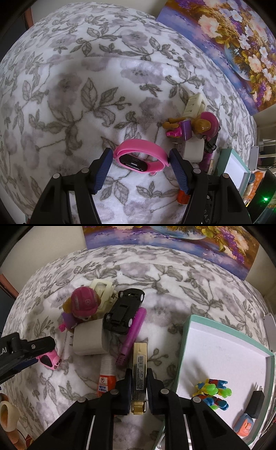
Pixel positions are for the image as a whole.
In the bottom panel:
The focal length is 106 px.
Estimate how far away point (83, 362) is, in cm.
13.3
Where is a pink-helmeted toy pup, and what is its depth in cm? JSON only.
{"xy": [83, 303], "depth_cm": 9.3}
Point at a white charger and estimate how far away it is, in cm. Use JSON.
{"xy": [89, 338], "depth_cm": 11.4}
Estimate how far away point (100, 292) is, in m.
0.14
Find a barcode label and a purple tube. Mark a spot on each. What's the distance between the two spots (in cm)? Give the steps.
Barcode label: pixel (140, 357), depth ≈ 11.1 cm
Purple tube: pixel (132, 332), depth ≈ 12.0 cm
Gap across the image ≈ 2.8 cm
Depth gap = 12.0 − 11.1 = 0.9 cm
Distance = √(gap across the image² + depth gap²) = √(2.8² + 0.9²) = 2.9 cm
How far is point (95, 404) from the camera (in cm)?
6.8
